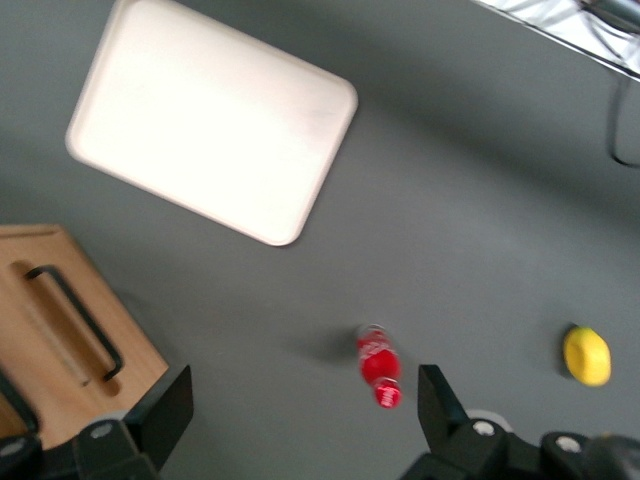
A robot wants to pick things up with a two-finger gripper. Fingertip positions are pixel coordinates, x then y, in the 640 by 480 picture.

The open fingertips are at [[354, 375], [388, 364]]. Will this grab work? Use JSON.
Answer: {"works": false, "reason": "slips"}

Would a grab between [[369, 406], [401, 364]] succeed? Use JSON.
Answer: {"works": true}

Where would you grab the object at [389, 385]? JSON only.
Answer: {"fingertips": [[364, 390], [405, 378]]}

